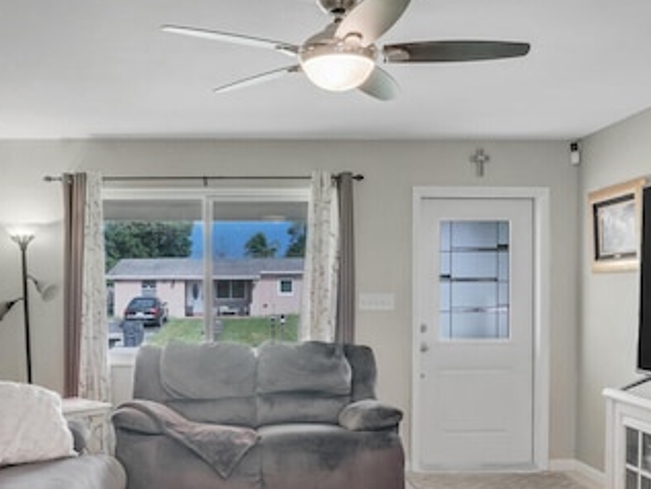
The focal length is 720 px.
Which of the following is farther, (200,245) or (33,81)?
(200,245)

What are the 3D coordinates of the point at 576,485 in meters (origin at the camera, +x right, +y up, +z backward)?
(1.64, -1.60, -4.83)

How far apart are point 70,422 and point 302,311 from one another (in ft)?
6.21

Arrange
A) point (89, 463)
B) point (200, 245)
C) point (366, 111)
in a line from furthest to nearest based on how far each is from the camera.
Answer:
point (200, 245), point (366, 111), point (89, 463)

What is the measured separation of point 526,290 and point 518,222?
1.63 feet

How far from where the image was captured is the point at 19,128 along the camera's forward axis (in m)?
4.65

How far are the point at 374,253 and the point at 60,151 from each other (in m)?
2.34

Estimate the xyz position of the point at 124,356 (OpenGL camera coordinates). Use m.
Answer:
(-1.45, -0.81, -5.05)

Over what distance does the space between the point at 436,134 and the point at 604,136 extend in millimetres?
1083

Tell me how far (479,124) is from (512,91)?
31.4 inches

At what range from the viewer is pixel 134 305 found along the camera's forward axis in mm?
5147

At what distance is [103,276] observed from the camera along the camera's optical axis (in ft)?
16.1

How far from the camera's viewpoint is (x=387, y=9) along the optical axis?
227cm

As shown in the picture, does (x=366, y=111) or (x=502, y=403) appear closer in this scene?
(x=366, y=111)

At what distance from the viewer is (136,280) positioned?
5153 millimetres

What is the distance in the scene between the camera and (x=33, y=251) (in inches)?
196

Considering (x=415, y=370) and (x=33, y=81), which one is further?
(x=415, y=370)

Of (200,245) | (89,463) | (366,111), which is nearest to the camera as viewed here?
(89,463)

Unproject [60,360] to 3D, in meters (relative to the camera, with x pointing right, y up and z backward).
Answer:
(-1.87, -0.82, -4.93)

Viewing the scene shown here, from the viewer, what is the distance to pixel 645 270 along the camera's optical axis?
3.72 meters

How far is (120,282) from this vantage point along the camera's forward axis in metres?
5.13

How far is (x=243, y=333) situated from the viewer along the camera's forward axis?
522cm

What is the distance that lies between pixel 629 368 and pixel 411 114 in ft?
6.67
